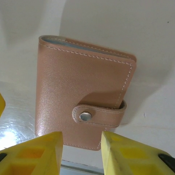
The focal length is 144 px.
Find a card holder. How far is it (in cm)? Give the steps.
Position in the image: (84, 95)
Edge pixels: (36, 84), (126, 106)
Span in the image = √((126 - 36)² + (106 - 84)²) = 93 px
True span ≈ 7.8 cm
Distance from the camera = focal length × true span / span in the image = 144 × 7.8 / 93 = 12.1 cm
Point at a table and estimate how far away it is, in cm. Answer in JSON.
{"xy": [15, 127], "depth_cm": 18.5}
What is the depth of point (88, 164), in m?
0.19
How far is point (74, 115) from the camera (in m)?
0.12
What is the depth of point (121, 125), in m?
0.15
